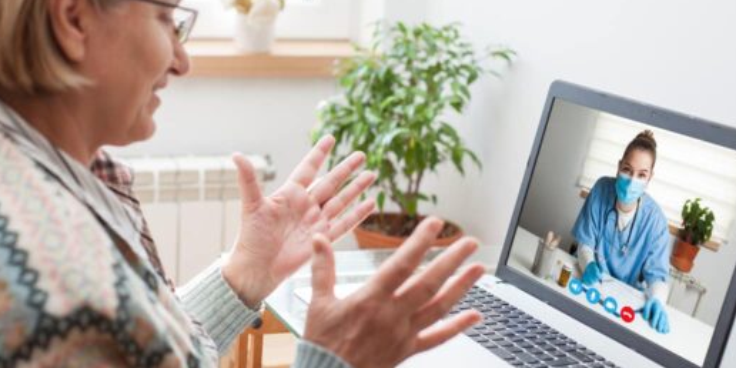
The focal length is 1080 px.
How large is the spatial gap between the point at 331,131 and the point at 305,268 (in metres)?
0.71

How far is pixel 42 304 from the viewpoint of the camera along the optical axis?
2.64ft

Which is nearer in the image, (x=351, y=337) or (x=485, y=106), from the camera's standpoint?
(x=351, y=337)

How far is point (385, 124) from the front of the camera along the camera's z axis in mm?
2213

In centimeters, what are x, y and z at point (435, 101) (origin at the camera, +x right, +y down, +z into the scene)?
(14, -17, 226)

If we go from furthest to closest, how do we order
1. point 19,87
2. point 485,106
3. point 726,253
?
point 485,106 → point 726,253 → point 19,87

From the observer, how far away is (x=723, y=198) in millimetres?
1239

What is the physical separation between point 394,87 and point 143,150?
64 cm

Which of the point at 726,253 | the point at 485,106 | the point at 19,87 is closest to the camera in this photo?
the point at 19,87

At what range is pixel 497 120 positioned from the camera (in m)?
2.34

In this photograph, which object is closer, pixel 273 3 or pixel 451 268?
pixel 451 268

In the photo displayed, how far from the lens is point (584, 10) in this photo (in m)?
2.02

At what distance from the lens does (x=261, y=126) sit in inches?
104

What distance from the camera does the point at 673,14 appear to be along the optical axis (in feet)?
5.92

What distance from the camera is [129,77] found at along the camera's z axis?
3.18 ft

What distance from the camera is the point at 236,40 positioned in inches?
103

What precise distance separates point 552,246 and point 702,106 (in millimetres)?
459

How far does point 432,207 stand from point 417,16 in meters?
0.47

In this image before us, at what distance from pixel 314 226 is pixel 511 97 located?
1065 millimetres

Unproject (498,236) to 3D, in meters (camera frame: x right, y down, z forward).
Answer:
(0.29, 0.12, 2.38)

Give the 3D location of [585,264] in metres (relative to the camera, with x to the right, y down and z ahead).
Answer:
(0.28, 0.11, 1.41)

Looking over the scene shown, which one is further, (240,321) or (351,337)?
(240,321)

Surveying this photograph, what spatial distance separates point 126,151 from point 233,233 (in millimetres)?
318
